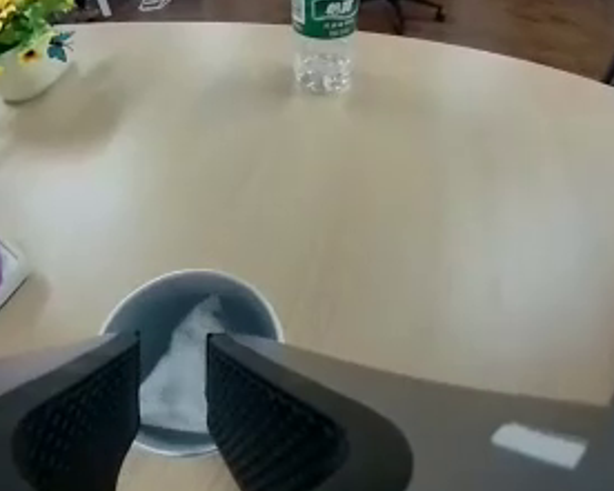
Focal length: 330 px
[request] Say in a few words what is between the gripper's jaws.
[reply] A crumpled white cloth or tissue
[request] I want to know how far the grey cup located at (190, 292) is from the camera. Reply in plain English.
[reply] The z-distance from the camera to the grey cup located at (190, 292) is 14.2 cm.
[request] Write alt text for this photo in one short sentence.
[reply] A black gripper reaches over a round container on a pale wooden table, with a bottle and a flower pot further back.
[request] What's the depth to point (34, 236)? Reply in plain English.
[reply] From the lens, point (34, 236) is about 22.1 cm away.
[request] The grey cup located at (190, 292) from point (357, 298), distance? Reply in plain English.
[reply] Straight-line distance, the grey cup located at (190, 292) to point (357, 298): 12.1 cm.
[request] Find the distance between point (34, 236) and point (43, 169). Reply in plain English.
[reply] The straight-line distance between point (34, 236) and point (43, 169) is 8.7 cm.
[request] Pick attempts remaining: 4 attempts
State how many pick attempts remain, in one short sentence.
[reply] There are 4 pick attempts remaining.
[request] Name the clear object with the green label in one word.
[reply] Bottle
